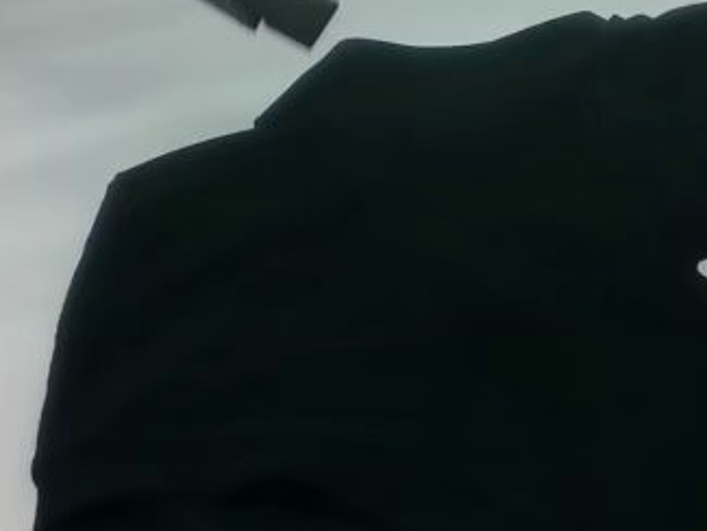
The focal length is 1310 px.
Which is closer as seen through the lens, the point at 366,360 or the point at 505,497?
the point at 505,497

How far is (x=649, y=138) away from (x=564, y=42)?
0.308 feet

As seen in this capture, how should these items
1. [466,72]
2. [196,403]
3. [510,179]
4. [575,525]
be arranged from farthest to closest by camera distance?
1. [466,72]
2. [510,179]
3. [196,403]
4. [575,525]

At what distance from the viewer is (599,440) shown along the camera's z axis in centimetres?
34.5

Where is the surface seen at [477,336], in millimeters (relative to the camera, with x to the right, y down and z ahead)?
(37, 21, 392)

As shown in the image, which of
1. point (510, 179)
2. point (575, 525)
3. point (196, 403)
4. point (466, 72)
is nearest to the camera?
point (575, 525)

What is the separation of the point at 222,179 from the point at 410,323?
0.390ft

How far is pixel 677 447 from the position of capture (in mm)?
340

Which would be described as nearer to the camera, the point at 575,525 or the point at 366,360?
the point at 575,525

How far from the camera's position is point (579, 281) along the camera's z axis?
16.19 inches

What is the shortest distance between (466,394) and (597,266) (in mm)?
77

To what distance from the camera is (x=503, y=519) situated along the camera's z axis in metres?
0.323

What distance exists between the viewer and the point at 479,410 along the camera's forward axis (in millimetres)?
361

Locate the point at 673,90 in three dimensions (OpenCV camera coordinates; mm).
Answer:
(129, -70, 521)

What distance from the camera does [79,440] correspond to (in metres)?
0.366

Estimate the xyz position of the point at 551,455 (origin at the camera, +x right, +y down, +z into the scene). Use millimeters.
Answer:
(51, 49, 342)

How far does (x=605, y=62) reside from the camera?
546 mm

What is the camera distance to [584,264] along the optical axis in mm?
420

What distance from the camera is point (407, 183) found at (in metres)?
0.476

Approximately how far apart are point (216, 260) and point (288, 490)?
12.0cm

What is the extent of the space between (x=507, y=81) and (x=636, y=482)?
24.7 cm

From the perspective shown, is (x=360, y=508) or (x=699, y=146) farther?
(x=699, y=146)

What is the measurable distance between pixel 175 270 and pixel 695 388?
174 mm
